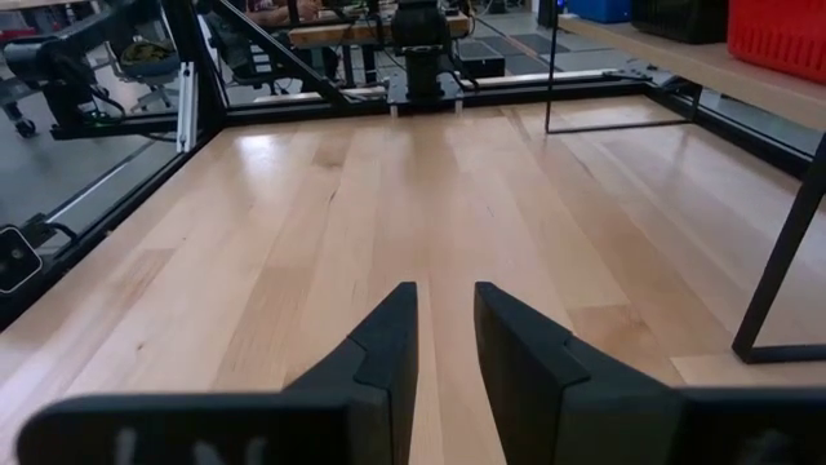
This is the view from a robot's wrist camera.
How much must you move, and which ways, to put your fingers on the red basket located at (776,26)? Answer in a sentence. The end effector reaches the red basket located at (776,26) with its fingertips after moving 7.5 inches right, 3.2 inches up and 6.3 inches forward.
In the approach direction, what's the distance between the fingertips and the black basket located at (689,21)? Answer in a sentence. The remaining forward travel before the fingers are even with the black basket located at (689,21) is 9.7 inches.
how far up or down should you move the gripper, in its own frame, to line up on the black basket located at (689,21)? Answer in a sentence. The TCP, moving up or down in the tool frame to center on the black basket located at (689,21), needs to go 3.7 inches up.
Where does the black basket located at (689,21) sit, left or right, with respect to the gripper? Answer in a sentence. With respect to the fingers, the black basket located at (689,21) is located on the right.
